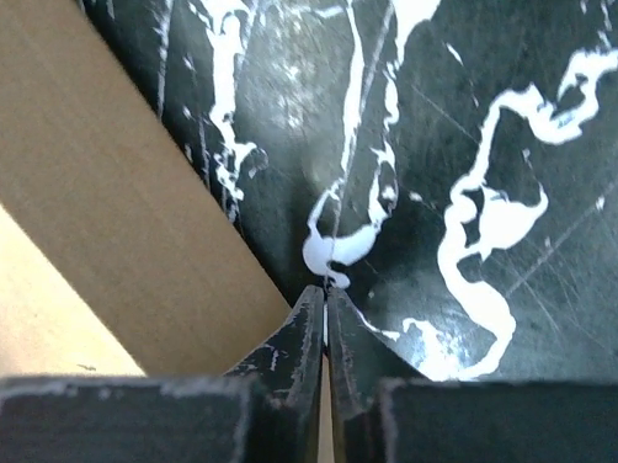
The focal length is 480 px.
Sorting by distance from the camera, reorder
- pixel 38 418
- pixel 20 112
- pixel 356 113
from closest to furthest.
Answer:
pixel 38 418 → pixel 20 112 → pixel 356 113

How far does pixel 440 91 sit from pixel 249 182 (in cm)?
6.0

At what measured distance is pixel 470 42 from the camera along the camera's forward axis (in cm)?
10.5

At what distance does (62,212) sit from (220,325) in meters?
0.050

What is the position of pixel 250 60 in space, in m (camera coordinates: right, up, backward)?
(-0.015, 0.043, -0.124)

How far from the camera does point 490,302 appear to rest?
13.4 cm

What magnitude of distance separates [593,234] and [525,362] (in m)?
0.046

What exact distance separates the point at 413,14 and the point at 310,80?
0.095 ft

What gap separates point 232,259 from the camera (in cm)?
14.2

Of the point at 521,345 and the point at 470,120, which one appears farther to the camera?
the point at 521,345

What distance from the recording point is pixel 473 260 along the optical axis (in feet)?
0.425

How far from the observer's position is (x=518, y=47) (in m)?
0.102

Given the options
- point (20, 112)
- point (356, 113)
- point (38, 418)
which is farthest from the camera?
point (356, 113)

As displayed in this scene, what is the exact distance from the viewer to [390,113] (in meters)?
0.118

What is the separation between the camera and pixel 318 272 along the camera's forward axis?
149mm

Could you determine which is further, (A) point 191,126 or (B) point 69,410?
(A) point 191,126

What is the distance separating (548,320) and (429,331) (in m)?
0.034

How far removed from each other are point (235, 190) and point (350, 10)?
60mm

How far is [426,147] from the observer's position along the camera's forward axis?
0.392 feet

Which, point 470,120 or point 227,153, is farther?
point 227,153

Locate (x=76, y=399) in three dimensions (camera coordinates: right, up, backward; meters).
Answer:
(-0.016, -0.012, -0.034)

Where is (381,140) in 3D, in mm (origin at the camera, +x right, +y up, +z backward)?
(18, 23, -123)

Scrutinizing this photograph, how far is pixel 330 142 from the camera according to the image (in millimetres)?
127
